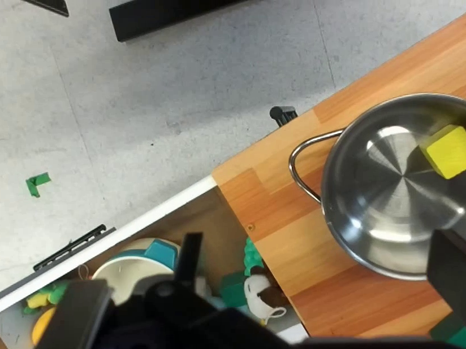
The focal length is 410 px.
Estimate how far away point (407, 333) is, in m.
0.39
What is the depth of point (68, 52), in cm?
99.6
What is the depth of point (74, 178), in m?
1.07
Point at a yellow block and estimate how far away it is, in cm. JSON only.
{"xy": [452, 152], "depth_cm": 31.4}
